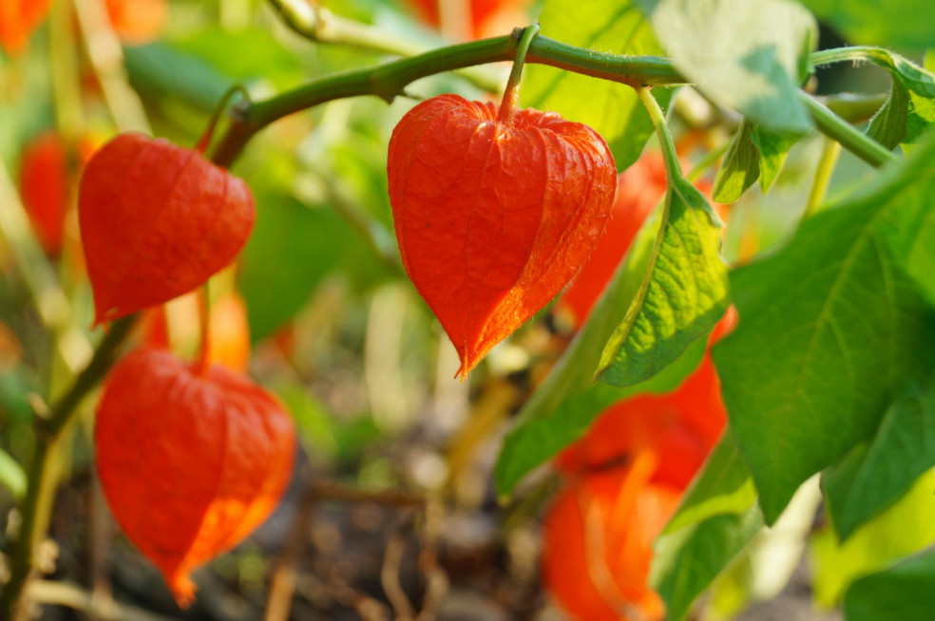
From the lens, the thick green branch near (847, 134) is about 0.253 m away.
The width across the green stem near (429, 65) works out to 0.005 m.
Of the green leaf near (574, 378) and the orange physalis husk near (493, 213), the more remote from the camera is the green leaf.
